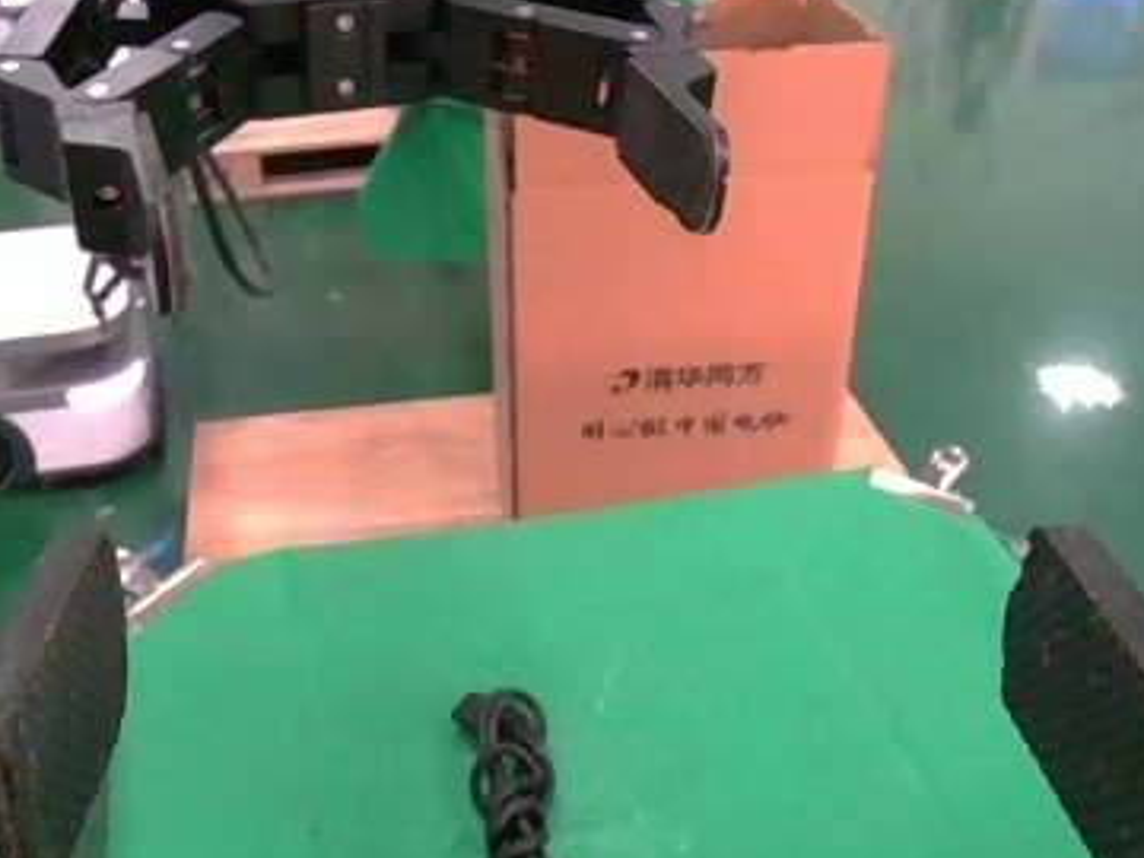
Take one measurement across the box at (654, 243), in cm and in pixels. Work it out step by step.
Actual size ~ 44.4 cm
Edges: (490, 249), (865, 237)
Apparent size = sqrt((865 - 490)**2 + (249 - 237)**2) = 375 px
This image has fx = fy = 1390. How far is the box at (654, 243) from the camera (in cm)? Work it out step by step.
Depth = focal length * actual size / apparent size = 1390 * 44.4 / 375 = 164.6 cm
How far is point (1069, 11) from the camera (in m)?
3.758
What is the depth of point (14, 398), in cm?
237.6
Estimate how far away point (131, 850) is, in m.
0.754
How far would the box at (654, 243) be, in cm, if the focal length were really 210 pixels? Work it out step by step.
Depth = focal length * actual size / apparent size = 210 * 44.4 / 375 = 24.9 cm
